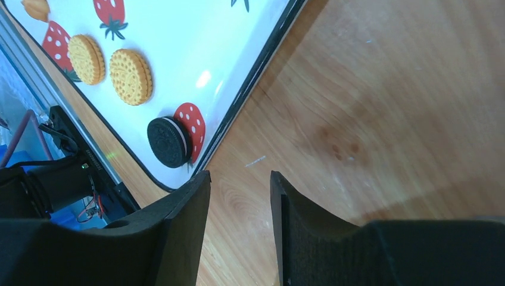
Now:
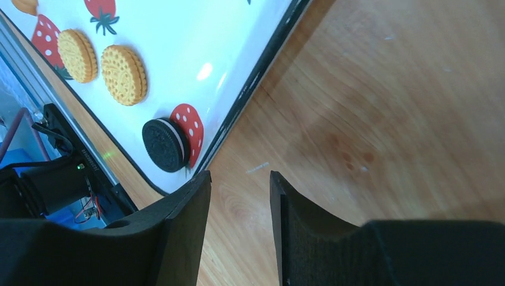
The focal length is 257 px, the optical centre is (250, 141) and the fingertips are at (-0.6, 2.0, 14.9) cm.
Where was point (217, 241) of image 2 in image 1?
[217, 235]
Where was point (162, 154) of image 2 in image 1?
[165, 150]
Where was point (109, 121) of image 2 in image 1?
[116, 121]
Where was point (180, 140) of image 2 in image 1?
[183, 137]
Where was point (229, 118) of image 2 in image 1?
[228, 116]
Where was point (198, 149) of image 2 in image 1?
[199, 145]
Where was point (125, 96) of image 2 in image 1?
[131, 96]
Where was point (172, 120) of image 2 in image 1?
[176, 118]
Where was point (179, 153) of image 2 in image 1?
[182, 149]
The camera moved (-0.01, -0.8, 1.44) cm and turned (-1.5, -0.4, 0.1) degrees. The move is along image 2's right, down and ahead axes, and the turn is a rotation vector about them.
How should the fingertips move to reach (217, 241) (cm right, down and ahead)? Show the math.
In image 1: (217, 235)
Lens distortion: small
Corrected for the turn = (217, 235) rotated by (1.5, 0.4, -0.1) degrees = (219, 227)
Shift in y = 227 − 241 = -14 px
Pixels from centre = 227 − 141 = 86 px
Depth = (focal length × move down − pixels from centre × move ahead) ÷ shift = (257 × (-0.8) − 86 × 1.44) ÷ (-14) = (-205.6 − 123.84) ÷ (-14) = -329.44 ÷ (-14) = 23.5 cm
Right of the camera = (x − centre x) × depth ÷ focal length = (217 − 250) × 23.5 ÷ 257 = -3.0 cm
Down from the camera = (y − centre y) × depth ÷ focal length = (241 − 141) × 23.5 ÷ 257 = 9.1 cm
From the fingertips = (right, down, depth) − fingertips = (-3.0, 9.1, 23.5) − (-0.6, 2.0, 14.9) = (-2.4, 7.1, 8.6) cm
Between the fingers? no
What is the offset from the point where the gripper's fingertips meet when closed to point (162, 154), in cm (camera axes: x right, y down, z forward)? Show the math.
In image 1: (165, 150)
Lens distortion: small, but the point shifts too little to triangulate reliably
Estimated depth ≈ 20.7 cm
Right of the camera = (x − centre x) × depth ÷ focal length = (162 − 250) × 20.7 ÷ 257 = -7.1 cm
Down from the camera = (y − centre y) × depth ÷ focal length = (154 − 141) × 20.7 ÷ 257 = 1.0 cm
From the fingertips = (right, down, depth) − fingertips = (-7.1, 1.0, 20.7) − (-0.6, 2.0, 14.9) = (-6.5, -1.0, 5.8) cm
Between the fingers? no
